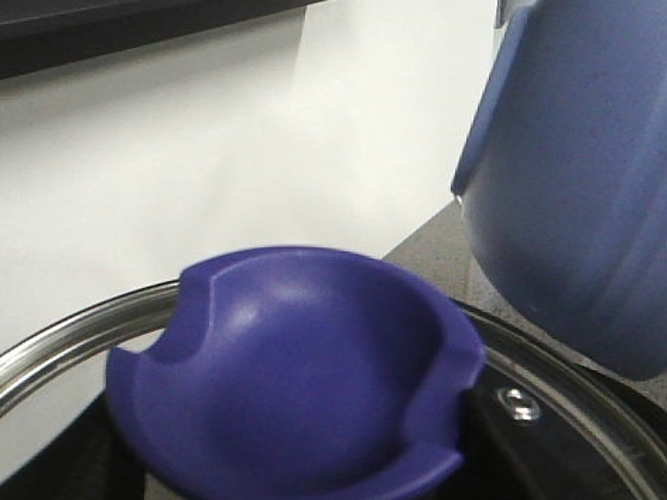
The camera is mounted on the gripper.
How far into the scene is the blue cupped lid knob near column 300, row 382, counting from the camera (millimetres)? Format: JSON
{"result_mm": 120}
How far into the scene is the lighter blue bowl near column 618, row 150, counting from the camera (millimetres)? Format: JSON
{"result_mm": 209}
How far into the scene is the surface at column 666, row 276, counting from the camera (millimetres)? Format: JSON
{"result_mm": 213}
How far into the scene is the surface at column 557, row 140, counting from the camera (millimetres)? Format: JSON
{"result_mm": 223}
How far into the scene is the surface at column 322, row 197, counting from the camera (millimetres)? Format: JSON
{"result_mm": 616}
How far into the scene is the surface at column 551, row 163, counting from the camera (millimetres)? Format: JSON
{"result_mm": 225}
